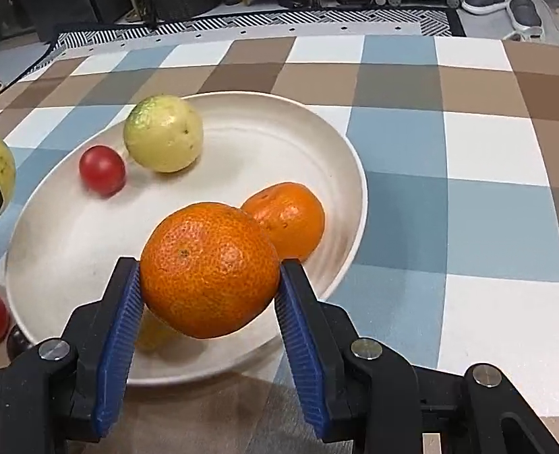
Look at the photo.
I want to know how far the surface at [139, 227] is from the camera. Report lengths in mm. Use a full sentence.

Measured from the camera, the surface at [139, 227] is 228 millimetres away.

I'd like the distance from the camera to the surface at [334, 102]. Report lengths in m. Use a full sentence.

In camera coordinates, the surface at [334, 102] has a depth of 0.285 metres.

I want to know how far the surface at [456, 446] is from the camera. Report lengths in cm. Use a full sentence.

From the lens, the surface at [456, 446] is about 7.3 centimetres away.

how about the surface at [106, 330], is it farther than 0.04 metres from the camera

yes

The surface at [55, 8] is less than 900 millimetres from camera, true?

no

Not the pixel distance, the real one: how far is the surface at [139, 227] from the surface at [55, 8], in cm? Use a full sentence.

A straight line from the surface at [139, 227] to the surface at [55, 8] would be 215.7 centimetres long.

